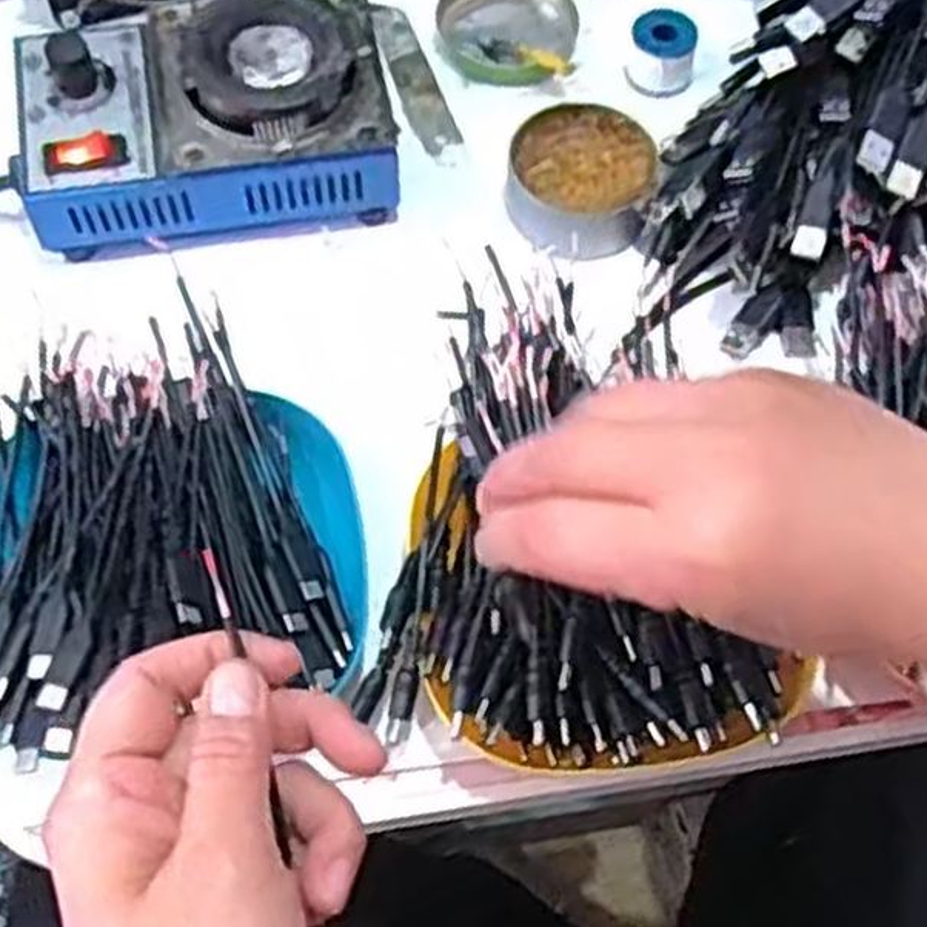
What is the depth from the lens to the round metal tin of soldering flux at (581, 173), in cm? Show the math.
Opposite edges: (581, 103), (581, 262)
Physical size across the line of sight ≈ 6.8 cm
Size in pixels = 262 − 103 = 159 px
Focal length ≈ 1230 px
Depth = focal length × physical size / size in pixels = 1230 × 6.8 / 159 = 52.6 cm
